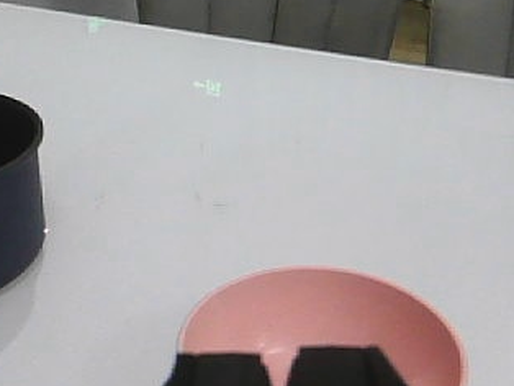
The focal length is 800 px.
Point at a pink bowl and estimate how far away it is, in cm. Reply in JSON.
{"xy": [274, 311], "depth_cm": 43.0}
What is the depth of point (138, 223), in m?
0.582
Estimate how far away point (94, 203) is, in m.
0.606
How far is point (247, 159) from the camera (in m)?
0.685
